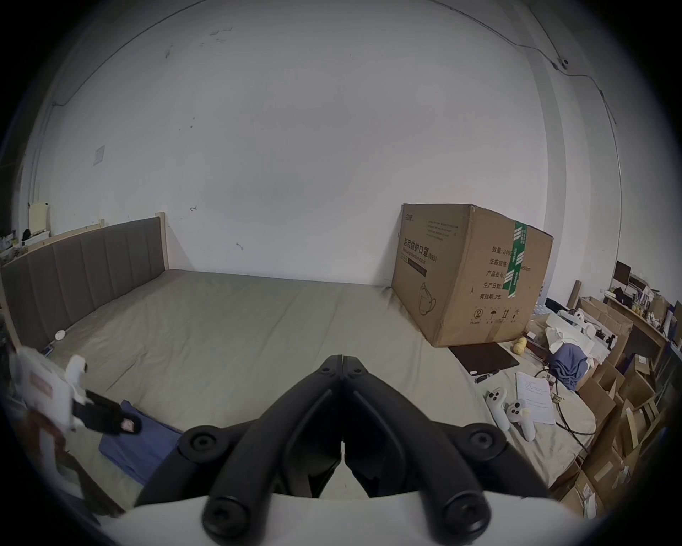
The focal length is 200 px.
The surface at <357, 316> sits 81.4 centimeters from the camera.
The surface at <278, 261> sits 114.0 centimeters from the camera.
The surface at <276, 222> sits 107.2 centimeters from the camera.
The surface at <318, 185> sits 102.4 centimeters from the camera.
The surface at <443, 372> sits 51.3 centimeters from the camera.
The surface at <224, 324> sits 63.2 centimeters from the camera.
